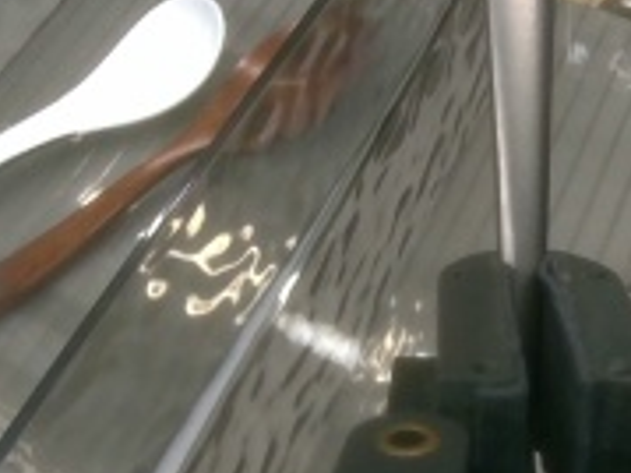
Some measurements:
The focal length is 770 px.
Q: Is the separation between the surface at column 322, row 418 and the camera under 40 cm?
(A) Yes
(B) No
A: (A) Yes
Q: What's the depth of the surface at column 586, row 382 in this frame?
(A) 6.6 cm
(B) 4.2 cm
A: (A) 6.6 cm
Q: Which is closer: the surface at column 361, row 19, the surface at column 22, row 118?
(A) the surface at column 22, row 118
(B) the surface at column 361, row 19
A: (B) the surface at column 361, row 19
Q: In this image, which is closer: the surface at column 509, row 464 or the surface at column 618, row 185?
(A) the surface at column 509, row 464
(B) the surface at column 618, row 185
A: (A) the surface at column 509, row 464
